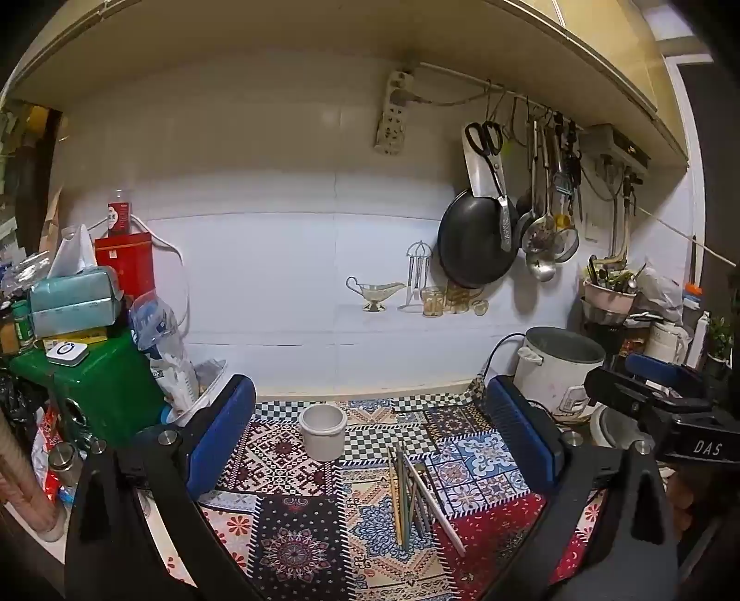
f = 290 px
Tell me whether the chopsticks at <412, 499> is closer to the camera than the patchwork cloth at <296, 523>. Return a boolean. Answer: false
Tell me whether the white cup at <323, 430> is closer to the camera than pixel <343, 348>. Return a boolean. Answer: true
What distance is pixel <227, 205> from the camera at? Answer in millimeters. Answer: Depth: 515 mm.
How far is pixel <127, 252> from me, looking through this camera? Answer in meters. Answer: Estimated at 0.414 m.
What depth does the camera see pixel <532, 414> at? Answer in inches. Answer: Somewhere near 3.3 in.
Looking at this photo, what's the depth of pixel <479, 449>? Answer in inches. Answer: 20.8 in.
